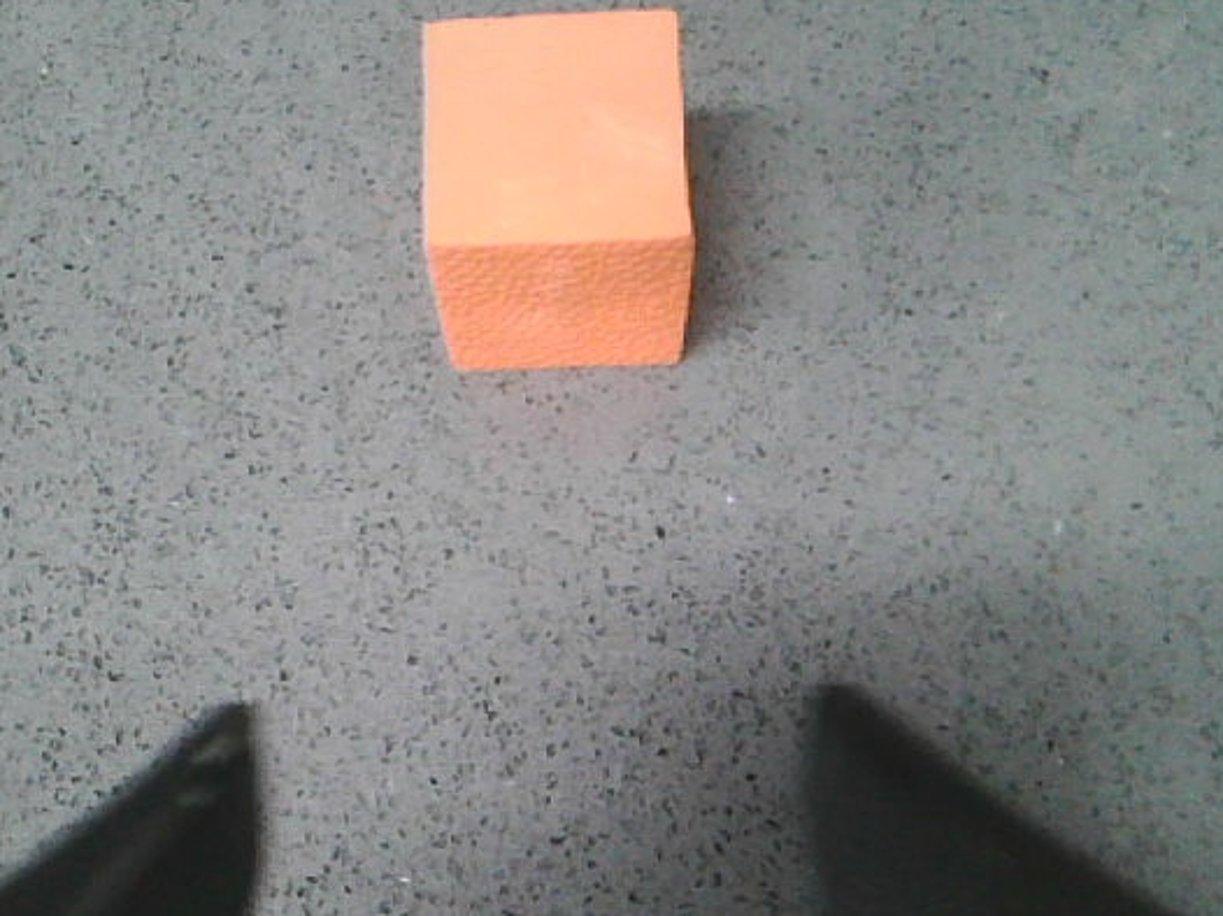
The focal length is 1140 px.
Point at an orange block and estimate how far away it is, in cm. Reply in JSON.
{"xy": [556, 175], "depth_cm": 25.2}
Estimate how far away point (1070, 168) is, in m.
0.32
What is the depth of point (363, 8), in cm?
35.3
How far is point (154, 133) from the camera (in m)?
0.34
